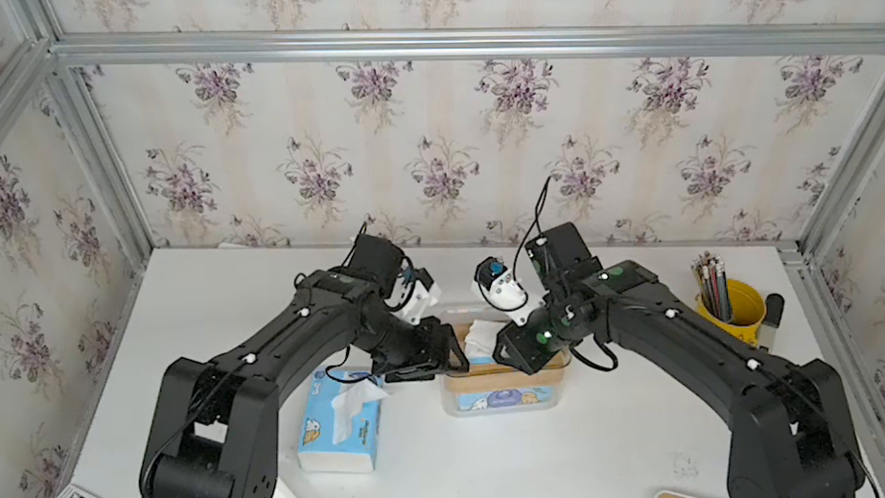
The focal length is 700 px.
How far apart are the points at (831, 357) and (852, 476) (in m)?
0.611
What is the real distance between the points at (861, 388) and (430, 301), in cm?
69.3
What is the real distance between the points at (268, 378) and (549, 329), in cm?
36.3
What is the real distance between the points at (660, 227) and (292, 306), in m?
0.788
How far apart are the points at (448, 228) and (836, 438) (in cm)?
79.8
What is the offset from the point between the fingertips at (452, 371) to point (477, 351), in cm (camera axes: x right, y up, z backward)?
3.5, 2.5, -3.8
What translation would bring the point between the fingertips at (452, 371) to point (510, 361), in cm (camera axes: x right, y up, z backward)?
7.7, 1.7, 4.1
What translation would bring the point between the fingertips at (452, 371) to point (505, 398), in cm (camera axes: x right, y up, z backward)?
7.6, -4.1, -3.1
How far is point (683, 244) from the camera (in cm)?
127.0
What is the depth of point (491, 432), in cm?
97.8
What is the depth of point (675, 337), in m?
0.630
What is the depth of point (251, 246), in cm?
125.8
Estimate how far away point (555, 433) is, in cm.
99.1
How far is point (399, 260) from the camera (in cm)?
85.0
